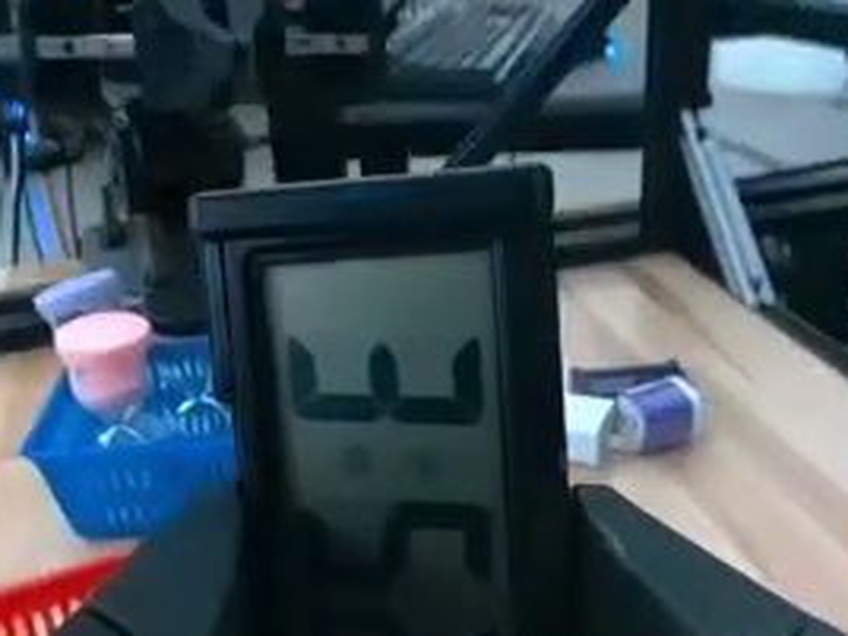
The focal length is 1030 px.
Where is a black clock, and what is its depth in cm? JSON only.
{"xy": [387, 523], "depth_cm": 9.7}
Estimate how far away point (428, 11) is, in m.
1.244
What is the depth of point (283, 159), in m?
1.047
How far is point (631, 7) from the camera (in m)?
0.718
